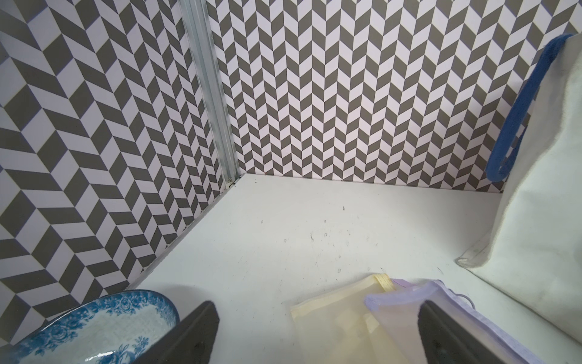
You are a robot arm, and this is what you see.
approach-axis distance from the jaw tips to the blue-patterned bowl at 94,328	48 mm
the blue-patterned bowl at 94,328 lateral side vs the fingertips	left
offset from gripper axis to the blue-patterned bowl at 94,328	left: 187 mm, then down: 93 mm
